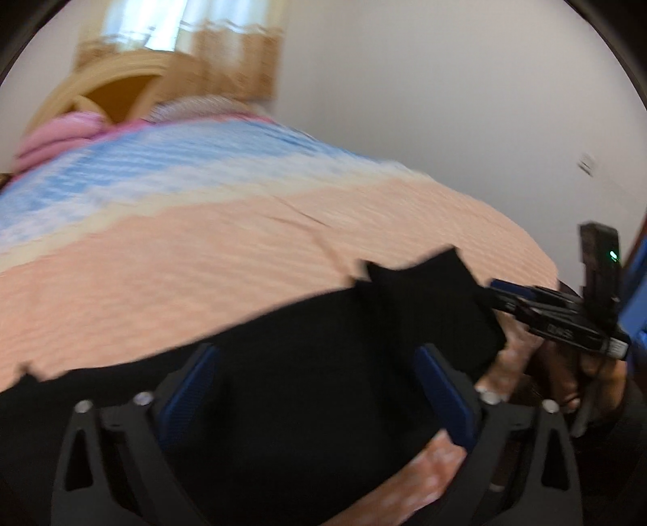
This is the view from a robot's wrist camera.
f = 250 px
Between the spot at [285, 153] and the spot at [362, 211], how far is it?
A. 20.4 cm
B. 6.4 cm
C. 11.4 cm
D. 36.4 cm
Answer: D
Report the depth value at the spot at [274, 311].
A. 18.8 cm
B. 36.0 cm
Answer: A
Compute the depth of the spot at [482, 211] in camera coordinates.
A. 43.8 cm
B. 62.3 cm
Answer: A
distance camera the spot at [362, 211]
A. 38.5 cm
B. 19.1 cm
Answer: A
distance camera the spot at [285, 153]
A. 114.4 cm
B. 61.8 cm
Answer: B
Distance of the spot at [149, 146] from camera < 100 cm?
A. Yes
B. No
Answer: A
